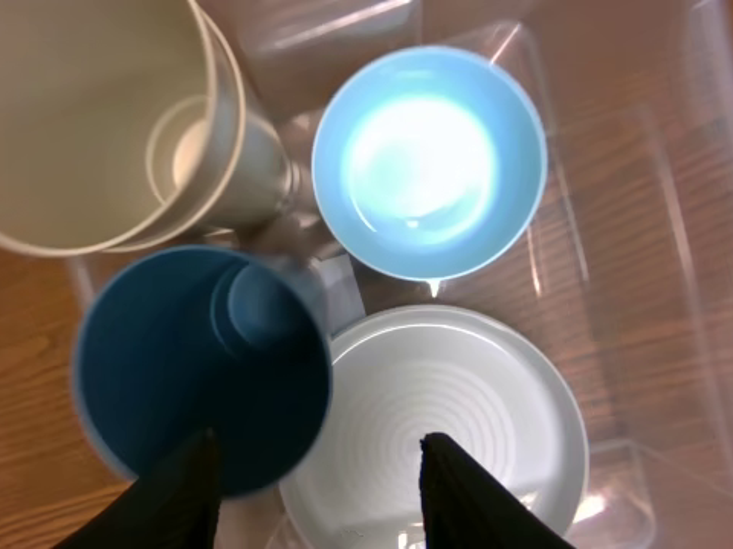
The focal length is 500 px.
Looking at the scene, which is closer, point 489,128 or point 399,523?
point 489,128

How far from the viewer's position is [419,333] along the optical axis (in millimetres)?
317

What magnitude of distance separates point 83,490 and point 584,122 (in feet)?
1.427

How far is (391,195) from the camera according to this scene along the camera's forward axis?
29.3 centimetres

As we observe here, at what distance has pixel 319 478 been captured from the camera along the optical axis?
0.332 meters

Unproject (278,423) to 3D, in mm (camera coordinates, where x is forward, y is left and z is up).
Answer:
(203, 37, -62)

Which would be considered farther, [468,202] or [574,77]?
[574,77]

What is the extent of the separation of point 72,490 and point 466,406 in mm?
295

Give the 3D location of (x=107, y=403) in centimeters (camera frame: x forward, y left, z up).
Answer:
(17.1, 9.4, -4.7)

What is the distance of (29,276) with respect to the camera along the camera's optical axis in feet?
1.115

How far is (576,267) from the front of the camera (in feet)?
1.094

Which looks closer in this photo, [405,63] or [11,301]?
[405,63]

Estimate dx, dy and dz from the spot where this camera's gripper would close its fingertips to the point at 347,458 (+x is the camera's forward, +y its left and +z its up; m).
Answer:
(0.238, 0.004, -0.090)

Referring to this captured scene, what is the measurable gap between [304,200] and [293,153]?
3.2 cm

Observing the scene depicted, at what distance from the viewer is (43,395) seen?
346 millimetres

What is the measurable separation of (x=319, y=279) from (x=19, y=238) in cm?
21.4

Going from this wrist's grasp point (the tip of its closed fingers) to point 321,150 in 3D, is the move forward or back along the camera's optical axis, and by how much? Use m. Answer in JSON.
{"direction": "forward", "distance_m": 0.172}

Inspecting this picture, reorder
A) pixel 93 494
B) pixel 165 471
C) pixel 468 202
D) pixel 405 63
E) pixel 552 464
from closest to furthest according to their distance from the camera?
pixel 165 471 < pixel 405 63 < pixel 468 202 < pixel 552 464 < pixel 93 494

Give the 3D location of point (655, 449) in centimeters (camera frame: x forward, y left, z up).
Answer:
(33.7, -18.7, -11.4)

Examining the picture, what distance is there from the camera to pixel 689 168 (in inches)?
12.86

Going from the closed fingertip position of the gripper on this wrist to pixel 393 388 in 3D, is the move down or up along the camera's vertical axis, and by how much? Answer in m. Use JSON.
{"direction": "down", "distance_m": 0.040}

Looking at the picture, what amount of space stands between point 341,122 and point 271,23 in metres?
0.065

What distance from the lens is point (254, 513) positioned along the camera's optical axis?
34.9 centimetres

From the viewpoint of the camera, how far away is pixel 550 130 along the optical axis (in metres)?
0.326

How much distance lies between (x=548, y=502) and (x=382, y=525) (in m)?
0.107

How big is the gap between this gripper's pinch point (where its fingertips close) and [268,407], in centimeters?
14.0

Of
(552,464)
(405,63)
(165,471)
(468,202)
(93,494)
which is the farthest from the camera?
(93,494)
